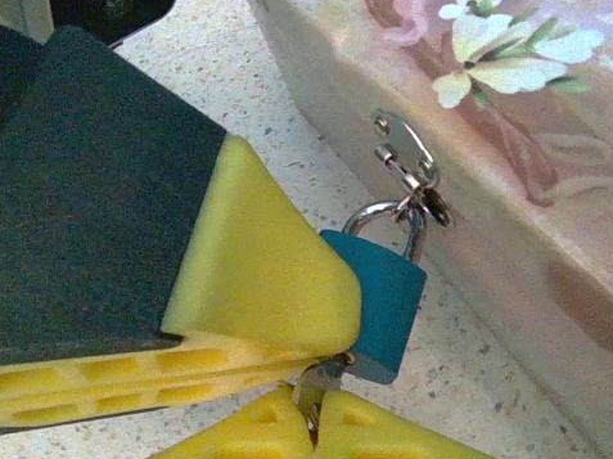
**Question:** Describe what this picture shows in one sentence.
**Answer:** A gripper with yellow fingers is at a blue padlock hanging from the metal clasp of a pink, flower-decorated box on a pale speckled surface.

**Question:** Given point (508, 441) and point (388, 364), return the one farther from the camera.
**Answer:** Point (508, 441)

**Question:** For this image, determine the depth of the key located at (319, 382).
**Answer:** 9.3 cm

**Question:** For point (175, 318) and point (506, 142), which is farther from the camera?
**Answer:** Point (506, 142)

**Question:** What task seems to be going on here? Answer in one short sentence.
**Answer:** The gripper seems to be using a key on a padlock that hangs from a box.

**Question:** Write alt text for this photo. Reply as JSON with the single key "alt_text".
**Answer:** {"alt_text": "Yellow gripper fingers at a key in a blue padlock, beside a pink floral box with a metal clasp"}

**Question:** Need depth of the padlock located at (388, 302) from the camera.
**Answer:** 10.0 cm

